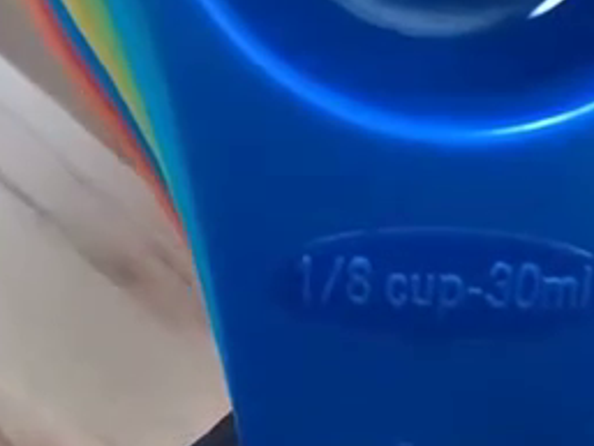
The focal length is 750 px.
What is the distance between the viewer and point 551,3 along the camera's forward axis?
2.66 inches

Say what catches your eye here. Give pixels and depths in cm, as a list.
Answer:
- blue handle [442,320]: 6.5 cm

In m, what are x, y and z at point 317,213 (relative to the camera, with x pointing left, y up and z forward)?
(-0.002, 0.001, 0.062)

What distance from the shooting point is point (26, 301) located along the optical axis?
140 millimetres

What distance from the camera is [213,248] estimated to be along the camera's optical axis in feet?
0.21

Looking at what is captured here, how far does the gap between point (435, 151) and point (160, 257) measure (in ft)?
0.28

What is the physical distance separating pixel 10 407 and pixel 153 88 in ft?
0.34

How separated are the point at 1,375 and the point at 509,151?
0.12 metres

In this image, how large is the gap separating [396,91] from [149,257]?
8.5cm

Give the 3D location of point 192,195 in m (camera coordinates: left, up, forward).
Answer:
(0.009, 0.002, 0.063)

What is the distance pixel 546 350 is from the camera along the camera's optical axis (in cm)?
6.5

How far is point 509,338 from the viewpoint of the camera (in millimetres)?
65

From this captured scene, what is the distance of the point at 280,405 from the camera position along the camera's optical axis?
0.229 ft

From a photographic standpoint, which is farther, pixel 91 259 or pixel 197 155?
pixel 91 259

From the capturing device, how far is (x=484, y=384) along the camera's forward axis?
67mm

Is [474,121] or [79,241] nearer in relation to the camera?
[474,121]

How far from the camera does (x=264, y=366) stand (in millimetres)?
68
